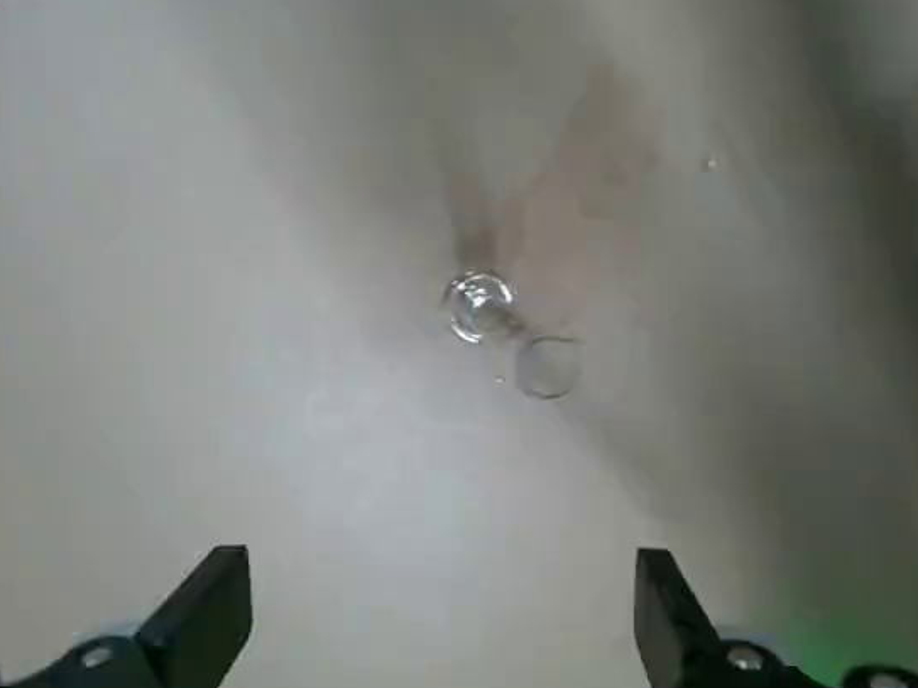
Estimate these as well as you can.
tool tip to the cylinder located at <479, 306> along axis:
0.39 meters
